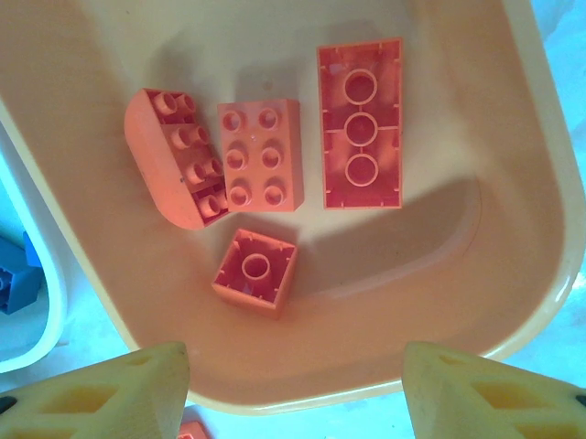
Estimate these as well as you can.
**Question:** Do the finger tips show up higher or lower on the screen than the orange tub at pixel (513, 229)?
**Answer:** Lower

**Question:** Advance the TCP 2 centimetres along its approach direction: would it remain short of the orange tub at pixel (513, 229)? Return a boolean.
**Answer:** True

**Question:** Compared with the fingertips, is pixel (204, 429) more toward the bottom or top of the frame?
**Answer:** Bottom

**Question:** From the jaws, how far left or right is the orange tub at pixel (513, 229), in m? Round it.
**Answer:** right by 0.08

